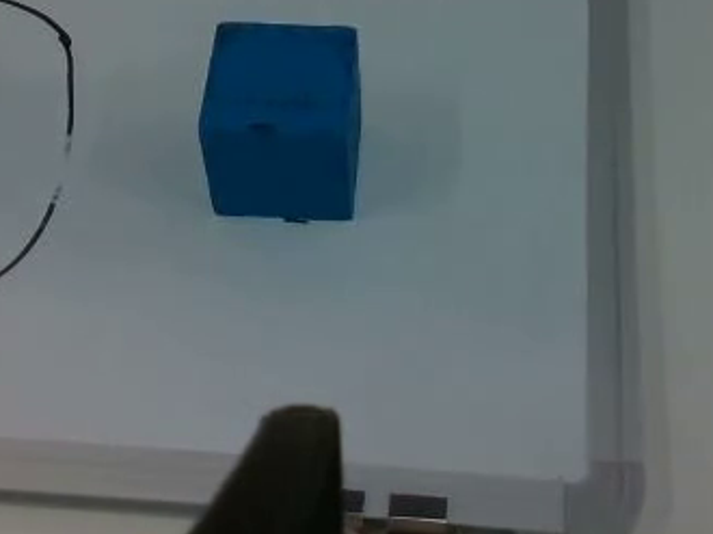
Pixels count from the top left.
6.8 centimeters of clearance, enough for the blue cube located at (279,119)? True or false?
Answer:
True.
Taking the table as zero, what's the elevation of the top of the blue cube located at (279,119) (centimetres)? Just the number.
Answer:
6.0
